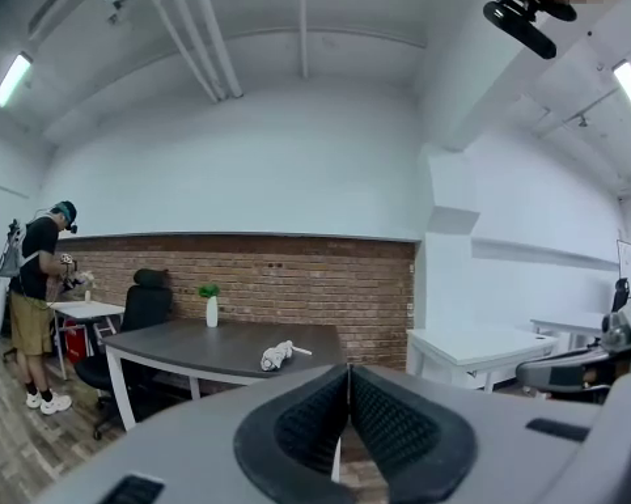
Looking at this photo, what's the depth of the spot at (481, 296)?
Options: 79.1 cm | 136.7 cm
136.7 cm
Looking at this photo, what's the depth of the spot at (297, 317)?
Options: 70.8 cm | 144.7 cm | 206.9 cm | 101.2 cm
144.7 cm
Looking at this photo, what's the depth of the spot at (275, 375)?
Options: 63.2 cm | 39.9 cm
63.2 cm
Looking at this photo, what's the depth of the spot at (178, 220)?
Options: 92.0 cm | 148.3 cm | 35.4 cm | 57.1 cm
148.3 cm
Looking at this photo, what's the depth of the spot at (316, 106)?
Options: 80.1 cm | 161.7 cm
161.7 cm
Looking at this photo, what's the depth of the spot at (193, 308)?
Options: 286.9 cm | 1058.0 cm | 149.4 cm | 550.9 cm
149.4 cm
